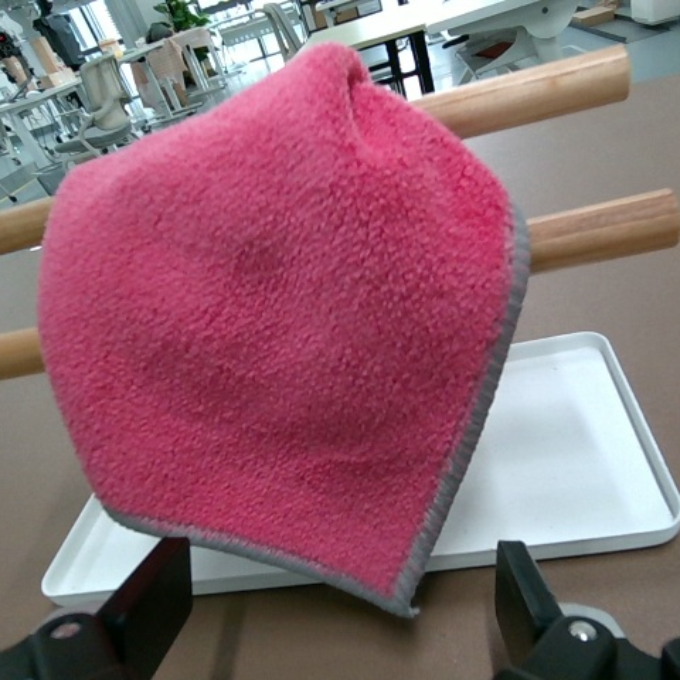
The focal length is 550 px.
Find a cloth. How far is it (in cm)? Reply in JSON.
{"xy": [284, 282], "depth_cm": 13.3}
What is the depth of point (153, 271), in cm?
14.2
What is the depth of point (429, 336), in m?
0.130
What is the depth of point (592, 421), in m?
0.211
